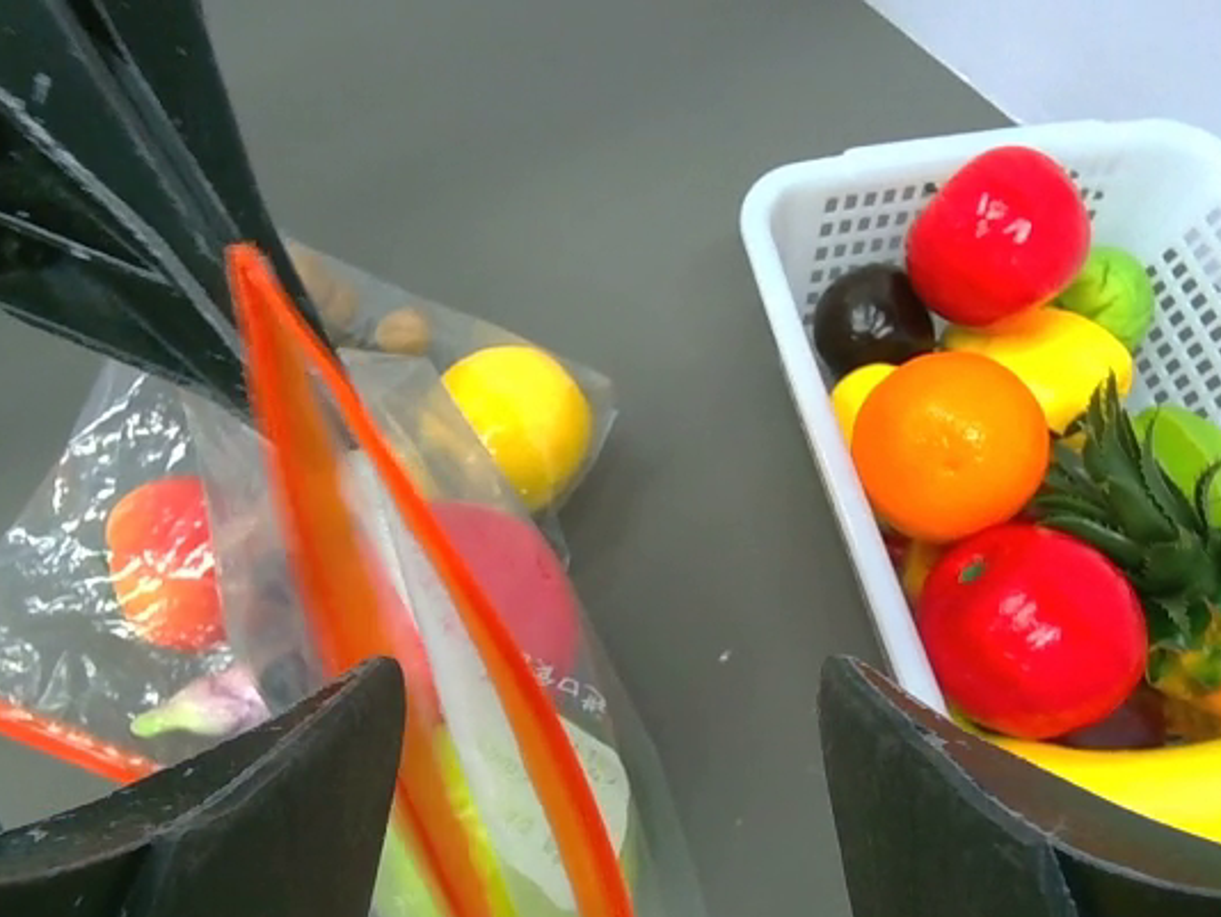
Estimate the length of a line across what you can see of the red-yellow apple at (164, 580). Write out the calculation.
Real span: about 7.1 cm
Opposite edges: (152, 481), (173, 648)
Span in the image = sqrt((173 - 152)^2 + (648 - 481)^2) = 168 px
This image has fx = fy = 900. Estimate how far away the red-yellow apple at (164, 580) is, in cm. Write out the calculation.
Depth = focal length * real span / span in the image = 900 * 7.1 / 168 = 38.0 cm
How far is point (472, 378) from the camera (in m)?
0.400
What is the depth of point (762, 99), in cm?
58.7
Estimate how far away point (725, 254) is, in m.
0.534
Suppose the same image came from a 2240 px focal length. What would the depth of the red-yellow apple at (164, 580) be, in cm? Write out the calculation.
Depth = focal length * real span / span in the image = 2240 * 7.1 / 168 = 94.7 cm
